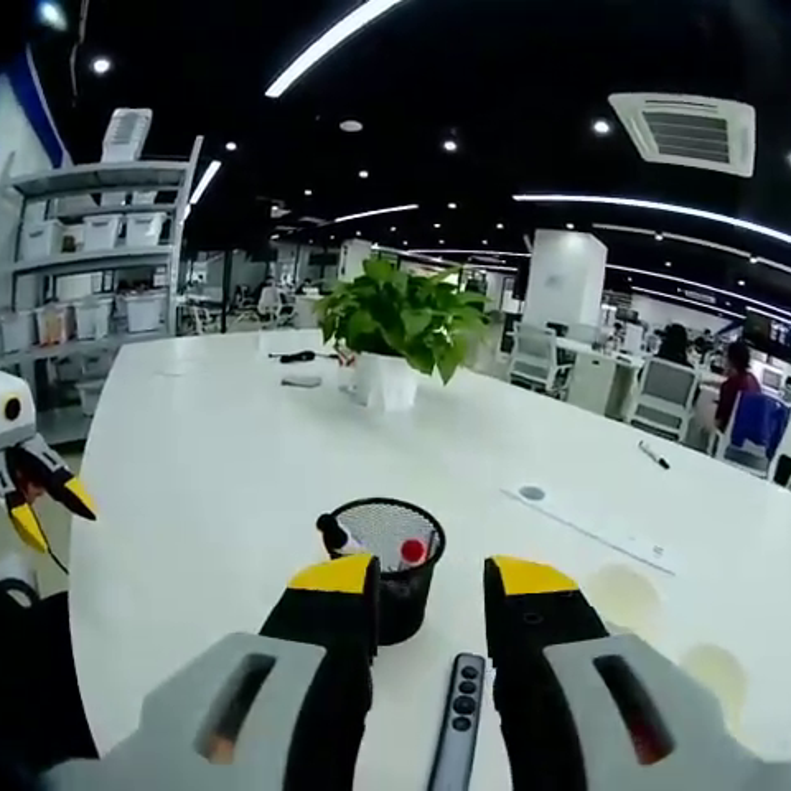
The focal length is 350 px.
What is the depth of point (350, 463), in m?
0.521
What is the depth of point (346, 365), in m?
0.845
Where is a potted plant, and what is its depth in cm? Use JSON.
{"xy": [406, 322], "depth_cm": 60.7}
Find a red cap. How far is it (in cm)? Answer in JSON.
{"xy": [414, 551], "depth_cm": 19.7}
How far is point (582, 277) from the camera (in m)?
4.513
